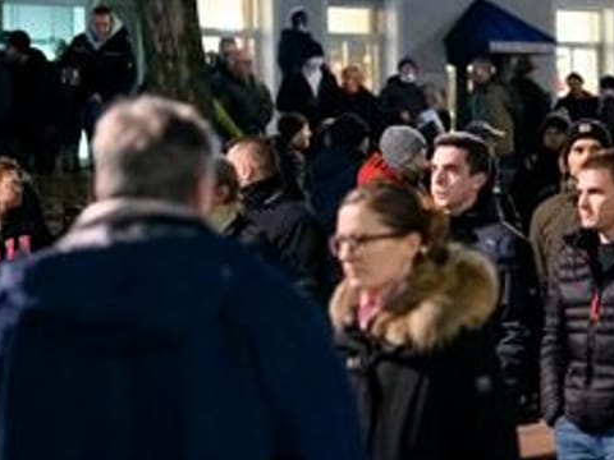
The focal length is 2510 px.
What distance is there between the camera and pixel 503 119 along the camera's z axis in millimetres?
25541

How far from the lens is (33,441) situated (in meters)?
4.09

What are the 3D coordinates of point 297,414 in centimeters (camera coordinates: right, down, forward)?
(-2, 31, 420)

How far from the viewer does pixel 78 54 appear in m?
21.8

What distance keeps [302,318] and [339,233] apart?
62.2 inches

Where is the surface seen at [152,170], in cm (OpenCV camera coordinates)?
(-25, -10, 414)

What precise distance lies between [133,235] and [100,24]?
60.5ft

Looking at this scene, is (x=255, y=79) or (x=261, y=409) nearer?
(x=261, y=409)

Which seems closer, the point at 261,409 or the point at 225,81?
the point at 261,409

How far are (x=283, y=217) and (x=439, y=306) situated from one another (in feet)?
14.4

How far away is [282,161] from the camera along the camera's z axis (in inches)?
442

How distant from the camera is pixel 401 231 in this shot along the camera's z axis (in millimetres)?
5700

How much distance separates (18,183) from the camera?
13.0 m

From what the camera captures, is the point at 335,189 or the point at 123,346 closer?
the point at 123,346

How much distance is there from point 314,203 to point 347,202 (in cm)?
885

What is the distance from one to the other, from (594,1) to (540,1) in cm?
135

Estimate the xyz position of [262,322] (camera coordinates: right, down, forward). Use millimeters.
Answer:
(-73, 153, 4148)

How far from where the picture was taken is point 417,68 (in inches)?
1220

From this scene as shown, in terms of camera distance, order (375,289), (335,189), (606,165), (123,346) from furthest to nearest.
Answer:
1. (335,189)
2. (606,165)
3. (375,289)
4. (123,346)

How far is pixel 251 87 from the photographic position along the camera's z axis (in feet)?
74.0

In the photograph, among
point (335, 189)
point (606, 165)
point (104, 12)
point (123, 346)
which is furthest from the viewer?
point (104, 12)

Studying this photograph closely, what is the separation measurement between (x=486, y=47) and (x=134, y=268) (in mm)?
28434

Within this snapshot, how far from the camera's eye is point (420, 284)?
18.6ft
